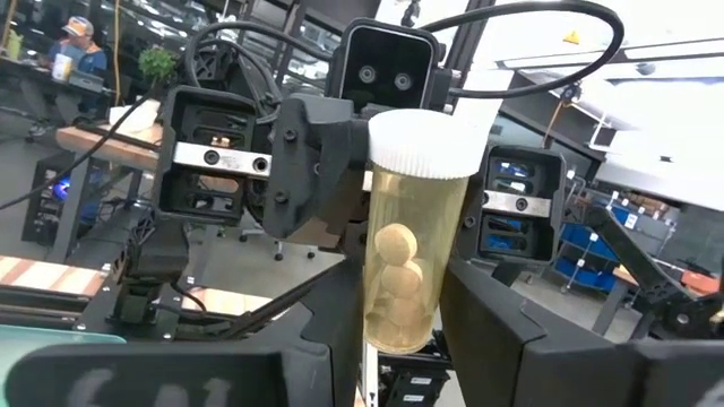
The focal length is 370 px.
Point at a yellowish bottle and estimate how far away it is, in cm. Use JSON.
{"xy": [425, 148], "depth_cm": 7.4}
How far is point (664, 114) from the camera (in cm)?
466.2
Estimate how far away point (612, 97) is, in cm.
491.2
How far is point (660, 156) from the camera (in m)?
4.827
